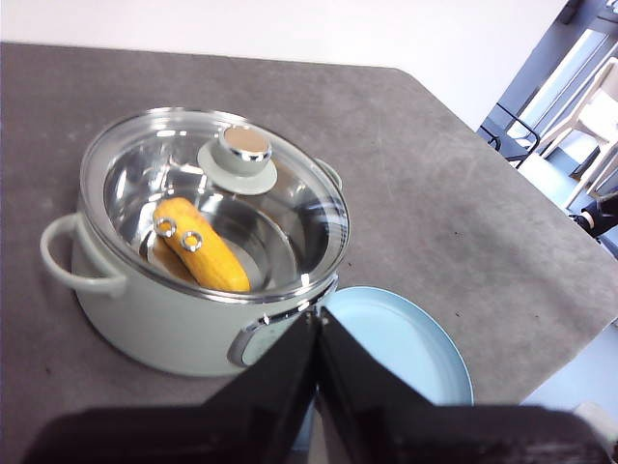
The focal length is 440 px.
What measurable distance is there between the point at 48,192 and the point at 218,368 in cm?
30.1

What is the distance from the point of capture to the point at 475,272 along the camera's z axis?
68.9 centimetres

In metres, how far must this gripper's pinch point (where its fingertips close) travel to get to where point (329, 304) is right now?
0.398

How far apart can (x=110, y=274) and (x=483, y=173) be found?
0.815 m

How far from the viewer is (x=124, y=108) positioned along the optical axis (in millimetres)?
653

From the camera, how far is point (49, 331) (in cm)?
40.0

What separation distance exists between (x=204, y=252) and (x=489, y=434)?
367 millimetres

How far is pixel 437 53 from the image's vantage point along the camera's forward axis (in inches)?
49.97

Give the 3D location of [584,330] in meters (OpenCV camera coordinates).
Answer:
(0.418, 0.152, 0.687)

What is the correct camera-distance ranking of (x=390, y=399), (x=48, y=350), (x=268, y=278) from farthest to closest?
(x=268, y=278), (x=48, y=350), (x=390, y=399)

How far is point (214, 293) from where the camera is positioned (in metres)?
0.324

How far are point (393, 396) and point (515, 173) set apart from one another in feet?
3.387

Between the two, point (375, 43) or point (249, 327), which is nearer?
point (249, 327)

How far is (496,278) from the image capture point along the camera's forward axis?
0.697 meters

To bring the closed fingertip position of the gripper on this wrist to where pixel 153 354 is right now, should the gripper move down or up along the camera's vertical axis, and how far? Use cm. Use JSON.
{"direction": "down", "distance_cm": 7.5}

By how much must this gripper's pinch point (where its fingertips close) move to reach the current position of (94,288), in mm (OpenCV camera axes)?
(-161, 14, 186)

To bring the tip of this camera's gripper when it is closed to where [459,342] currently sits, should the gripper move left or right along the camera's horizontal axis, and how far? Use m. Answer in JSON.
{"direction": "right", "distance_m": 0.186}

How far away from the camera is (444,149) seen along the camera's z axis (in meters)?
0.955

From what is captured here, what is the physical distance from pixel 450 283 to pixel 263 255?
0.989 ft

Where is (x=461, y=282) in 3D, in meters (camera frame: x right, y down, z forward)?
(0.217, 0.075, 0.659)

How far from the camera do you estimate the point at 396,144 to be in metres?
0.892

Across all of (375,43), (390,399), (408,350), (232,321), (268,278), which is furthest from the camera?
(375,43)

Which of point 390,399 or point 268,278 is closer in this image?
point 390,399

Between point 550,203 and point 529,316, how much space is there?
0.399 metres

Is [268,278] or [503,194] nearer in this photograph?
[268,278]

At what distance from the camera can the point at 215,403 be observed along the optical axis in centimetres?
7.8

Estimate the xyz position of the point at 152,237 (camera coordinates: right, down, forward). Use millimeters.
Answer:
(-166, 5, 446)
